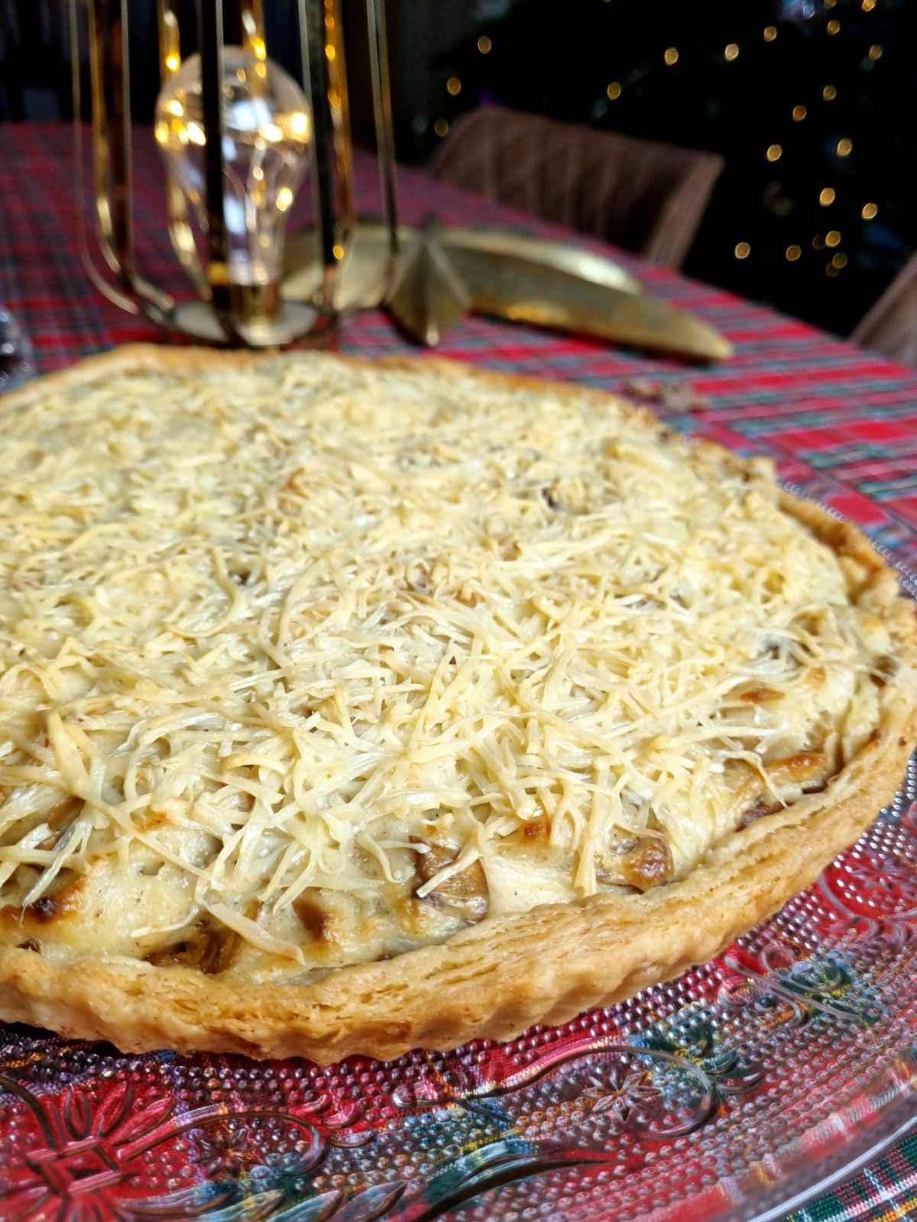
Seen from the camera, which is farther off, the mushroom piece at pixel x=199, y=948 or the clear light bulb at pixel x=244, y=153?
The clear light bulb.

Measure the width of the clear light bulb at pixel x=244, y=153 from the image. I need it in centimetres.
Roughly 5.4cm.

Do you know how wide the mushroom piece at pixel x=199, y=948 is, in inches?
Roughly 0.5in.

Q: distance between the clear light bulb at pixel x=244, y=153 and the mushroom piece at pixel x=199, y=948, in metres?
Roughly 0.317m.

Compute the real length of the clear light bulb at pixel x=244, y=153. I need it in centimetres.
Roughly 9.0cm.

